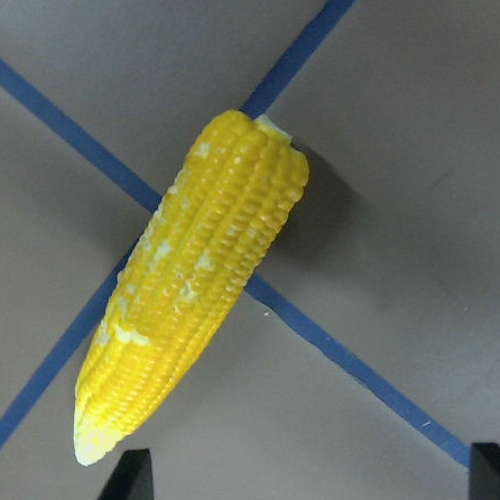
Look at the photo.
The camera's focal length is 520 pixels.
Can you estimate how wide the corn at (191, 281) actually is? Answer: 4.8 centimeters
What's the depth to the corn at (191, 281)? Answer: 20.6 centimeters
